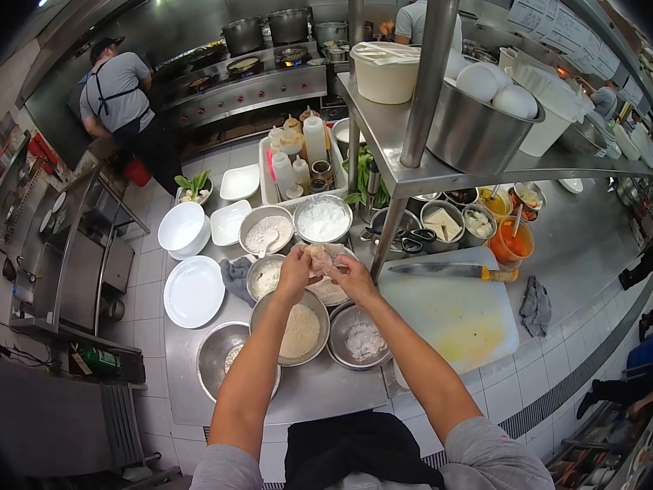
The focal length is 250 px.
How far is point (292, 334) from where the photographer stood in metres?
0.543

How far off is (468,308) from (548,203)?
725mm

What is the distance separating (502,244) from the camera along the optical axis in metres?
0.624

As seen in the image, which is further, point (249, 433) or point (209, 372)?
point (209, 372)

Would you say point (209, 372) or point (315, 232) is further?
point (315, 232)

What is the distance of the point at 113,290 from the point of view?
5.080 feet

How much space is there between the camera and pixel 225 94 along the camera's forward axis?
1656 millimetres

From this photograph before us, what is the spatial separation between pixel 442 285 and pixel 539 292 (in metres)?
0.364

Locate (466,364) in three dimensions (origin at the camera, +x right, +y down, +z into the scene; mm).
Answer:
(365, 307, 526)

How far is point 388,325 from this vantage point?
1.428 ft

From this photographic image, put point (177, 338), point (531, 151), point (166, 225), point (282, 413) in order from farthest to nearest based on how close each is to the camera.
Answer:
point (166, 225) → point (177, 338) → point (282, 413) → point (531, 151)

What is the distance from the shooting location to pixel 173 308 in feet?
2.153

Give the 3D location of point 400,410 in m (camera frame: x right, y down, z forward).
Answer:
(0.432, 0.970, 1.191)

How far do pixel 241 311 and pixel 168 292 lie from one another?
0.269m

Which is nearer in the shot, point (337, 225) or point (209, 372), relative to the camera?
point (209, 372)

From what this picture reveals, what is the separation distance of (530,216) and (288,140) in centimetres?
87.6

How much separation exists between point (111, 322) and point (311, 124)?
211.7 cm

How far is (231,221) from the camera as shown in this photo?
78.1cm

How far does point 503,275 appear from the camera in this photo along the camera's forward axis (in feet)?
1.966

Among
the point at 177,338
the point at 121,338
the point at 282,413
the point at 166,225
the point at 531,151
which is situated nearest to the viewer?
the point at 531,151

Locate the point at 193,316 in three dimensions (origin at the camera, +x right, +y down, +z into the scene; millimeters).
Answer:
(-389, 205, 636)

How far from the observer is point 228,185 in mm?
824

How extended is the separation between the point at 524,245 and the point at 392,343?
1.988ft
